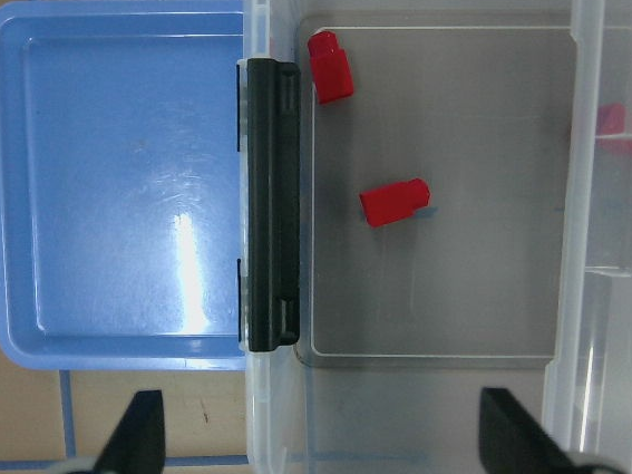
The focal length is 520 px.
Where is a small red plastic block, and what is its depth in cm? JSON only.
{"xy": [328, 58], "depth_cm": 43.5}
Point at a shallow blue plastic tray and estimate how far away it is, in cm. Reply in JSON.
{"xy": [115, 181], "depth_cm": 48.7}
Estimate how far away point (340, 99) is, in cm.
47.1
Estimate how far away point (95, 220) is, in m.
0.491
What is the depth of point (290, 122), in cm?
31.5
